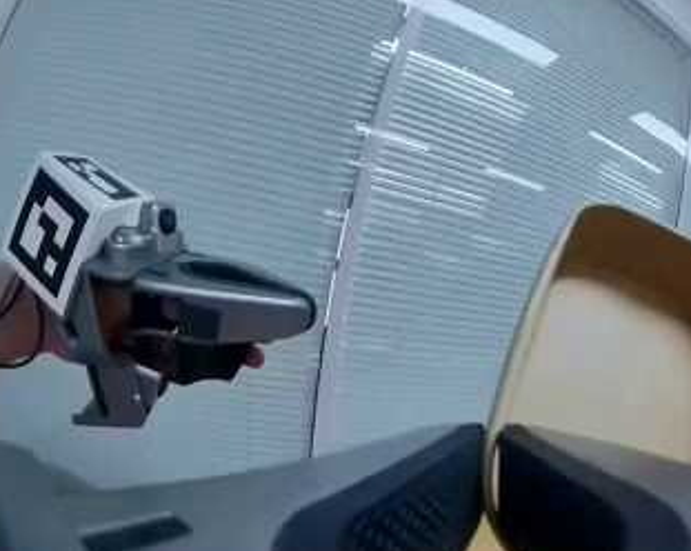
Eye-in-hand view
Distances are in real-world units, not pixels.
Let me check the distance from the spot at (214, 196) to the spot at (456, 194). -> Around 56.2 cm, point to point.
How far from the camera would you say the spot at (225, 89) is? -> The camera is 74.8 cm from the spot at (225, 89).
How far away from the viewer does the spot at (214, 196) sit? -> Somewhere near 78.1 cm.
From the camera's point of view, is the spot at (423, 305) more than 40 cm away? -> yes
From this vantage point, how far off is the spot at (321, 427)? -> Around 83.3 cm.
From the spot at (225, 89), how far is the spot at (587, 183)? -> About 99.6 cm apart.
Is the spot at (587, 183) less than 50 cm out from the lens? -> no
